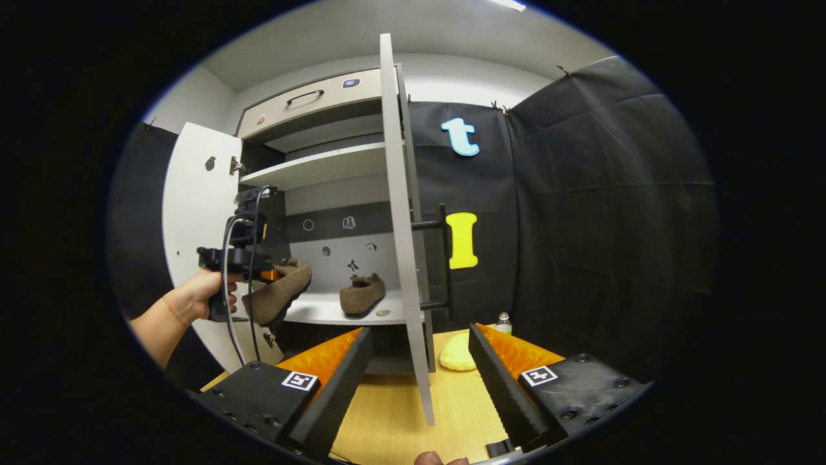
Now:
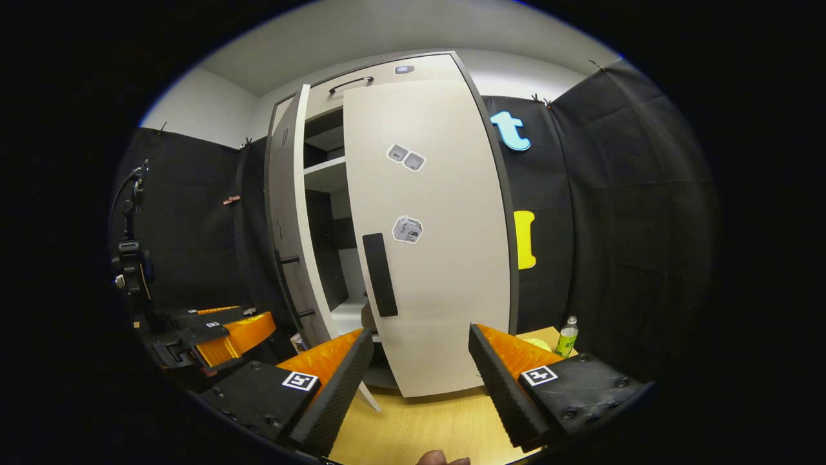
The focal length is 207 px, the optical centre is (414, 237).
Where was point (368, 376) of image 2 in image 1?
hidden
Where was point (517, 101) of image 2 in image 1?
[474, 108]
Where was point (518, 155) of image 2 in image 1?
[465, 160]
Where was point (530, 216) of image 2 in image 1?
[472, 217]
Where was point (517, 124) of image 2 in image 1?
[469, 130]
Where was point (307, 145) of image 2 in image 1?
[268, 148]
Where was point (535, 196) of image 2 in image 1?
[479, 198]
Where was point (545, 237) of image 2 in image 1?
[488, 238]
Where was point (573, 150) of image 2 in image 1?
[523, 156]
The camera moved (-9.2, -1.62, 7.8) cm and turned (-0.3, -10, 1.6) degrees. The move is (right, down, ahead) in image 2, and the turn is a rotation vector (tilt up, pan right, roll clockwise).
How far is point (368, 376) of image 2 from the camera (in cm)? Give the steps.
Match in image 1: hidden, so can't triangulate
Depth by eye ≈ 45.8 cm
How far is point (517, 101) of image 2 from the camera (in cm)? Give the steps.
Match in image 1: (474, 108)
Lens distortion: too large to triangulate
Depth by eye ≈ 87.7 cm
